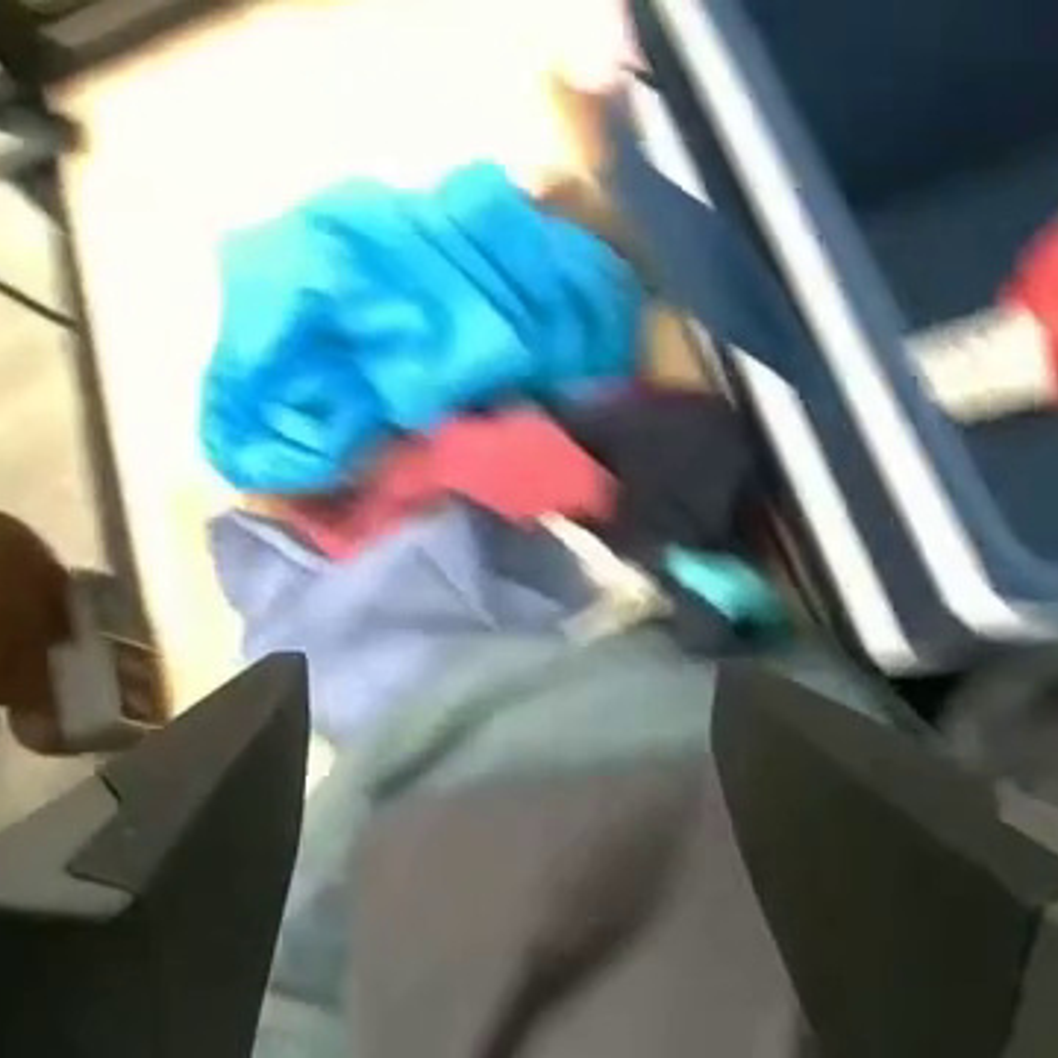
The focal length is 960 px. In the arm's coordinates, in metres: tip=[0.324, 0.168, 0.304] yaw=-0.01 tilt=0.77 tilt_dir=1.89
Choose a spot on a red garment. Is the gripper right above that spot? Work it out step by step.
Red garment: at (504, 459)
Going straight down, the gripper lands at: (657, 814)
Offset right in the image ≈ -0.052 m
Offset up in the image ≈ 0.140 m
Image right, in the arm's axes = (cos(yaw), sin(yaw)) = (cos(-0.01), sin(-0.01)) = (1.000, -0.010)
Image up, in the arm's axes = (-sin(yaw), cos(yaw)) = (0.010, 1.000)
Move = offset right · image right + offset up · image up = -0.052 · (1.000, -0.010) + 0.140 · (0.010, 1.000) = (-0.051, 0.141) m
Target = tip + move = (0.324, 0.168) + (-0.051, 0.141) = (0.273, 0.309) m
Length of the move = √((-0.051)² + 0.141²) = 0.150 m
Lined up (within 0.02 m)? 0.150 ≥ 0.02, so no
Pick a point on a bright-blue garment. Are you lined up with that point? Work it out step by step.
Bright-blue garment: at (418, 304)
Going straight down, the gripper lands at: (657, 814)
Offset right in the image ≈ -0.087 m
Offset up in the image ≈ 0.215 m
Image right, in the arm's axes = (cos(yaw), sin(yaw)) = (cos(-0.01), sin(-0.01)) = (1.000, -0.010)
Image up, in the arm's axes = (-sin(yaw), cos(yaw)) = (0.010, 1.000)
Move = offset right · image right + offset up · image up = -0.087 · (1.000, -0.010) + 0.215 · (0.010, 1.000) = (-0.085, 0.216) m
Target = tip + move = (0.324, 0.168) + (-0.085, 0.216) = (0.239, 0.384) m
Length of the move = √((-0.085)² + 0.216²) = 0.232 m
Lined up (within 0.02 m)? 0.232 ≥ 0.02, so no
